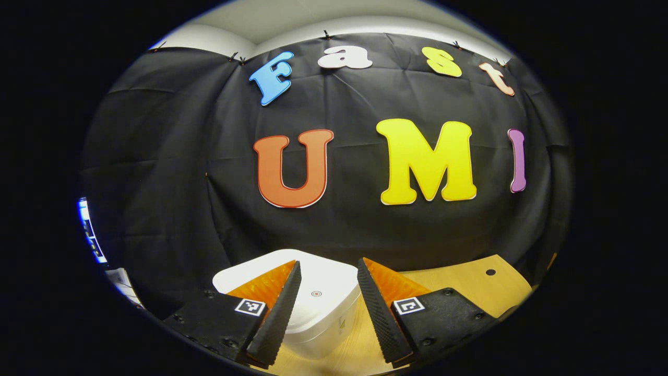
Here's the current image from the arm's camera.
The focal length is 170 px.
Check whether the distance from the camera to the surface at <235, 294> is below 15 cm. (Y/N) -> Y
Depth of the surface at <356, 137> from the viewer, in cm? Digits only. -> 49.9
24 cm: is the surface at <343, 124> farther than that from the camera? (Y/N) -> Y
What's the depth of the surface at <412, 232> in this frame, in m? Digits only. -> 0.471
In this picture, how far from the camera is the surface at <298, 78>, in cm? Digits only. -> 54.2
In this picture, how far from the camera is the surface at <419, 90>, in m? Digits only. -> 0.438
